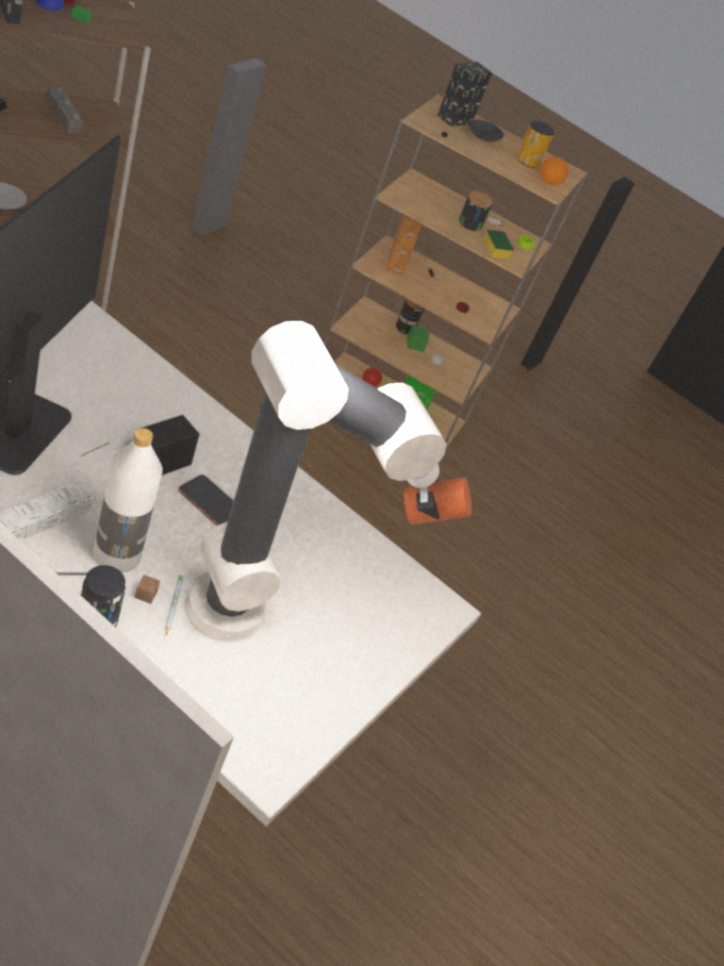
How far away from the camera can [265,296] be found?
4146 millimetres

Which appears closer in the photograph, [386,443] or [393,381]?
[386,443]

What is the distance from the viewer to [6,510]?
201.8 cm

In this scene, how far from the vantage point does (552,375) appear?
4.336 m

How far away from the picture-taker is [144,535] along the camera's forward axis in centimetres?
200.9

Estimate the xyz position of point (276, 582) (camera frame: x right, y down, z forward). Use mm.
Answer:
(-148, 173, 1947)

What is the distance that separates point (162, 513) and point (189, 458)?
0.483 ft

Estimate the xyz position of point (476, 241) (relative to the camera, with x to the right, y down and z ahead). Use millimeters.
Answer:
(341, -716, 3333)

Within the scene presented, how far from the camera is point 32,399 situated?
7.123ft

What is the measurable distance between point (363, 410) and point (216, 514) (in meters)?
0.593

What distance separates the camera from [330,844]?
8.812 feet

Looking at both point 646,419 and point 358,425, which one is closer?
point 358,425

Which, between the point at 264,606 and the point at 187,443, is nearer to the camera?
the point at 264,606

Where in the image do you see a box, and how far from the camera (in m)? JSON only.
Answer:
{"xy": [46, 510], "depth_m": 2.045}

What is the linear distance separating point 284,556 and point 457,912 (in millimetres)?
1064

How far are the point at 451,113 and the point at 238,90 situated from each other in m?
1.011

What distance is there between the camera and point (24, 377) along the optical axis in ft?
6.819

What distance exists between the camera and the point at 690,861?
2955 millimetres
